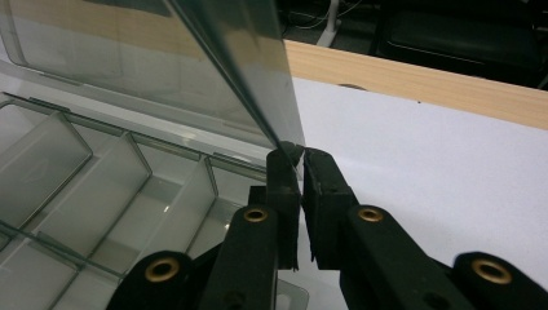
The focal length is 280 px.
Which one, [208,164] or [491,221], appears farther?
[491,221]

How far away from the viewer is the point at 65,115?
0.543 feet

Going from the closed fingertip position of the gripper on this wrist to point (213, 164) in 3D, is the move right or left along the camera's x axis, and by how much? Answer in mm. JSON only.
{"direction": "left", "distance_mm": 40}

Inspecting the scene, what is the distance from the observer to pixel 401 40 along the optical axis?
2.515 feet

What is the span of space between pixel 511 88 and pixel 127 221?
1.212 feet

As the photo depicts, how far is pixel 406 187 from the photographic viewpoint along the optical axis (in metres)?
0.182

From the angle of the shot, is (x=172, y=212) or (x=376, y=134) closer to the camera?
(x=172, y=212)

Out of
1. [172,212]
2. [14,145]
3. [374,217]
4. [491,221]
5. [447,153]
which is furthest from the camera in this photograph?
[447,153]

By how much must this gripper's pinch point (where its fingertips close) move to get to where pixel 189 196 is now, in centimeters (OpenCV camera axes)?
(-5.0, 1.4, 2.6)

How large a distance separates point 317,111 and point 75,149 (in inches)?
6.76

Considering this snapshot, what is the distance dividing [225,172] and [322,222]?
0.270ft

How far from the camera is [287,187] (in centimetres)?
8.1

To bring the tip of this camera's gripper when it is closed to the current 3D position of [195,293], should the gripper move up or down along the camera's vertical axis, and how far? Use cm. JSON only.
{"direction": "down", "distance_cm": 2.3}

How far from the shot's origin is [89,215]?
5.63 inches

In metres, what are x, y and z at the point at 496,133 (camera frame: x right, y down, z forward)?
(0.169, -0.016, 0.211)

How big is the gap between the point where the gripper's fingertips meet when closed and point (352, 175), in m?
0.088

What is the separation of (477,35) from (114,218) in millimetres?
951

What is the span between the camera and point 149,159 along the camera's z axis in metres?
0.171

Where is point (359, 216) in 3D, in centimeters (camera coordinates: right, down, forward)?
(2.2, 1.6, 7.1)

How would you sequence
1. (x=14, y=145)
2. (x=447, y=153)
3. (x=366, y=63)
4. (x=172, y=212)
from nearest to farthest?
(x=172, y=212), (x=14, y=145), (x=447, y=153), (x=366, y=63)

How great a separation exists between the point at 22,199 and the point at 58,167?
0.97 inches

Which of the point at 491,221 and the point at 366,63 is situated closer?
the point at 491,221

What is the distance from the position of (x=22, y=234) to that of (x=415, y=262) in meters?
0.186

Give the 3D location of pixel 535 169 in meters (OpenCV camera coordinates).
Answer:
(0.181, 0.011, 0.193)

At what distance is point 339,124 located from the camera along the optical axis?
217mm

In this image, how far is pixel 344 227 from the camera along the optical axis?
0.242 feet

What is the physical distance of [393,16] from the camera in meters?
0.818
